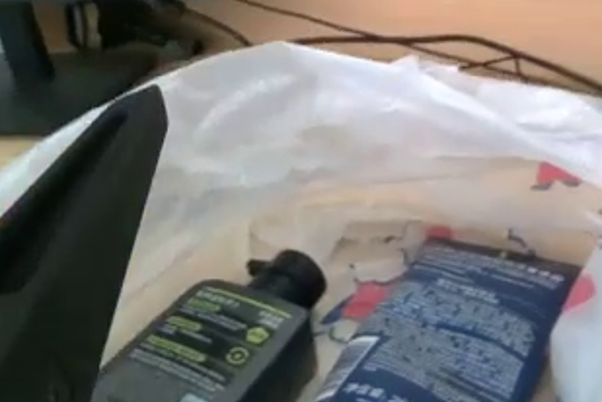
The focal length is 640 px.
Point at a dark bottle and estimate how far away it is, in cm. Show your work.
Position in the image: (201, 385)
Endpoints: (127, 347), (314, 352)
Size in pixels = sqrt((314 - 127)^2 + (352 - 347)^2) = 187 px
Actual size ≈ 7.5 cm
Depth = focal length * actual size / size in pixels = 640 * 7.5 / 187 = 25.7 cm
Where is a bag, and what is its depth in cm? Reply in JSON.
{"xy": [339, 157], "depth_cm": 32.9}
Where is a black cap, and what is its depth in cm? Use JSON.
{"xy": [287, 278], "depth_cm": 30.0}
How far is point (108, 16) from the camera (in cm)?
70.0
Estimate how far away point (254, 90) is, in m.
0.296
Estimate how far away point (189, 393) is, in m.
0.232
